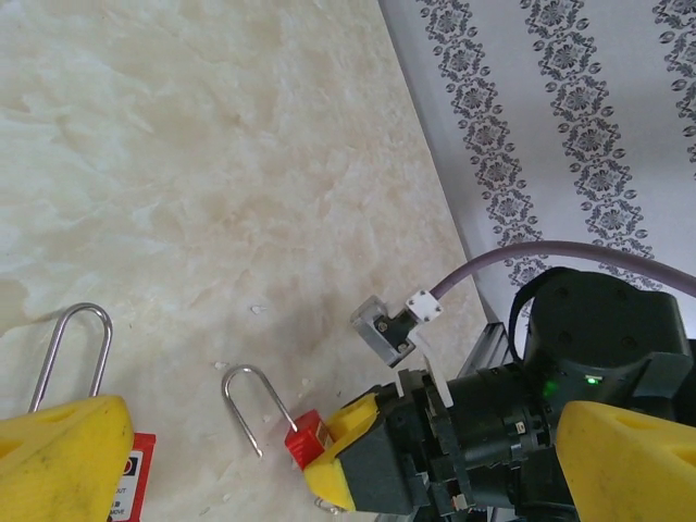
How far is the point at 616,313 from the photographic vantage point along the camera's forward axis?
0.704ft

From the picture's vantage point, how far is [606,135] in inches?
23.10

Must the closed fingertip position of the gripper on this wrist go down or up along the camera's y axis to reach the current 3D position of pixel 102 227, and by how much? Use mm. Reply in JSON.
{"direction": "up", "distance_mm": 55}

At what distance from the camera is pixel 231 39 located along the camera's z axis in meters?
0.359

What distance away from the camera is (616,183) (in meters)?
0.598

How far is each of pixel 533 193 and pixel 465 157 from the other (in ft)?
0.390

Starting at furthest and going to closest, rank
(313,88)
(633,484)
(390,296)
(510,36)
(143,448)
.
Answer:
1. (510,36)
2. (390,296)
3. (313,88)
4. (143,448)
5. (633,484)

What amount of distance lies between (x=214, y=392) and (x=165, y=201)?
128mm

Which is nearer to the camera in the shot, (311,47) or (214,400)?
(214,400)

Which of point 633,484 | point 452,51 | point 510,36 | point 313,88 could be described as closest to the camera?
point 633,484

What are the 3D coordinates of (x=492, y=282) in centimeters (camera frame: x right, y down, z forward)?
(26.0, 3.0, 73.3)

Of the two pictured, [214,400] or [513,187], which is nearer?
[214,400]

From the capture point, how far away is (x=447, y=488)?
25.2cm

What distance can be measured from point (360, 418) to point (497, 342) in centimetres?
47.6

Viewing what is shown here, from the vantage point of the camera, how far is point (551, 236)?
66.4 centimetres

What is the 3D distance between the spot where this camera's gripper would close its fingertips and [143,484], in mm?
170

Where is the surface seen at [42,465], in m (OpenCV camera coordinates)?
(-0.048, 0.033, 0.068)

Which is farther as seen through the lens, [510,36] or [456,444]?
[510,36]

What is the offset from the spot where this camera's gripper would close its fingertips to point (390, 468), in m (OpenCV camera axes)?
(0.029, 0.086, 0.158)

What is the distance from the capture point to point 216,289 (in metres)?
0.294

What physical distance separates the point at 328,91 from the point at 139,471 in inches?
15.57

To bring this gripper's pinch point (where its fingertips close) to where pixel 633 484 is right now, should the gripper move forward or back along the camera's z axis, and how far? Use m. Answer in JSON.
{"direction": "back", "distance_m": 0.022}

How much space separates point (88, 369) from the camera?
0.220m

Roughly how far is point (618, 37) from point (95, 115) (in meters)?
0.618

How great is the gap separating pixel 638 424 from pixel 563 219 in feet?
2.110

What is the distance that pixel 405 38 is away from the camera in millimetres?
678

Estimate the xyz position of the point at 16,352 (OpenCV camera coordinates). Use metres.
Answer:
(-0.152, 0.041, 0.198)
